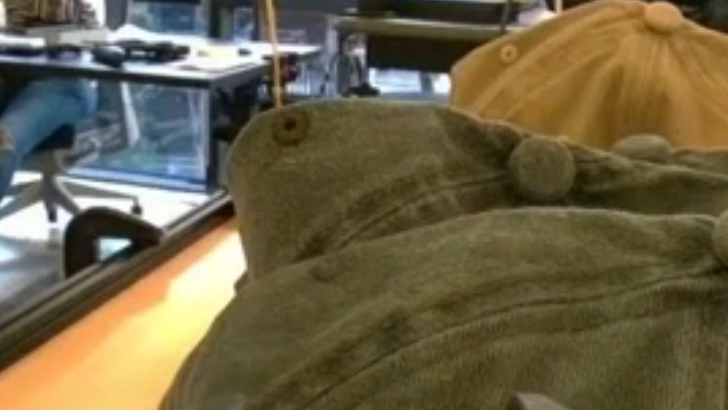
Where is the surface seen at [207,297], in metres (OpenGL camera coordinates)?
(-0.113, -0.067, -0.626)

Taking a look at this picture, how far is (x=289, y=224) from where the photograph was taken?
0.659ft

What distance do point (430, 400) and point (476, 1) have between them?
3.915ft

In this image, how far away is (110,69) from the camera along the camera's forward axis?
208.3 cm

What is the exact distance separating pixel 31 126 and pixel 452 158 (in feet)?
9.724

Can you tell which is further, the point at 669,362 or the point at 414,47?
the point at 414,47

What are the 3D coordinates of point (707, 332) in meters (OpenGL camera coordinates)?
(0.058, -0.022, -0.151)

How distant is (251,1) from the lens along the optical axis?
142.86 inches

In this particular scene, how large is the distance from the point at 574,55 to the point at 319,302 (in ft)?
0.958

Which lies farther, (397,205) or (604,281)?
(397,205)

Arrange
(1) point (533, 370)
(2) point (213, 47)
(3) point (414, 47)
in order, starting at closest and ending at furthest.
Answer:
(1) point (533, 370)
(3) point (414, 47)
(2) point (213, 47)

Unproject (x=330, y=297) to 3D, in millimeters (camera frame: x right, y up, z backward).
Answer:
(-7, -18, -168)

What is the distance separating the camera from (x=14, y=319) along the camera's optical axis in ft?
1.723

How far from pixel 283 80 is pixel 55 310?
1.913 m

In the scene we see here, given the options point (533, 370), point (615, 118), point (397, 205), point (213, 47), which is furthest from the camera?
point (213, 47)

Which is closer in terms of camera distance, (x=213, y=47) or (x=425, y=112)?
(x=425, y=112)

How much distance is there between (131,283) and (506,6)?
0.801 meters

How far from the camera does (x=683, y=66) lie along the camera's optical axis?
40.9 centimetres

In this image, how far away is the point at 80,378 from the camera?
1.619ft

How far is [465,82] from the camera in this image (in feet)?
1.512

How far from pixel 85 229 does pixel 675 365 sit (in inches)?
23.81

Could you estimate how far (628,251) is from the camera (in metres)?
0.162

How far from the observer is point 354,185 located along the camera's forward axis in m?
0.202
